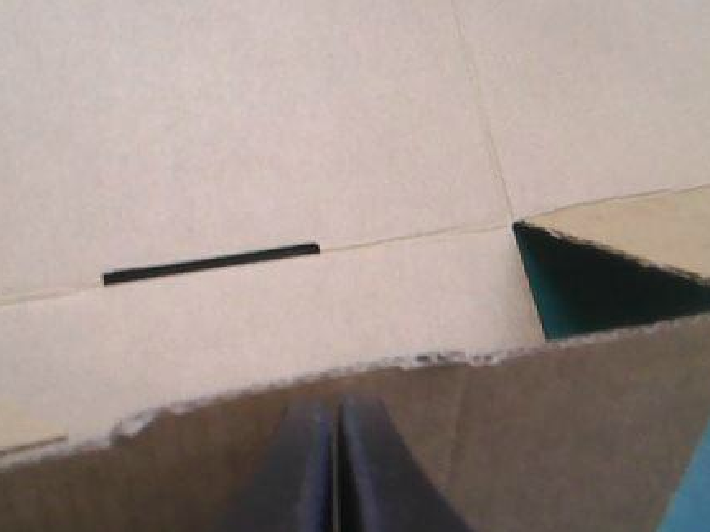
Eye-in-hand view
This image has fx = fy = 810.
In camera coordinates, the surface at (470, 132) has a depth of 25.7 centimetres.
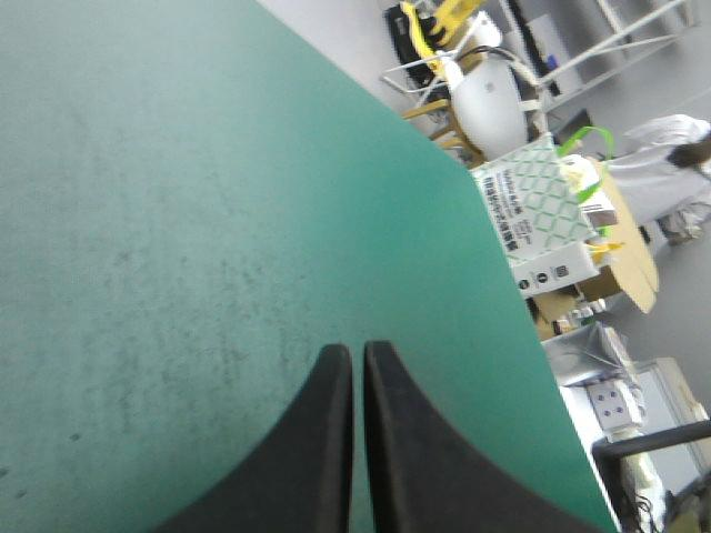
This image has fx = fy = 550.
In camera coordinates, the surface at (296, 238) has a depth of 45.0 centimetres.
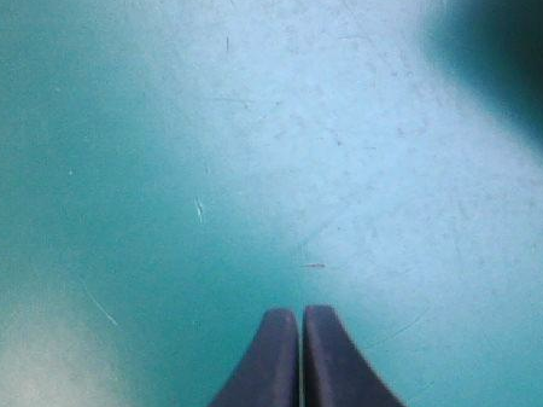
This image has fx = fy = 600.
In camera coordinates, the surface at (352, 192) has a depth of 24.3 centimetres.
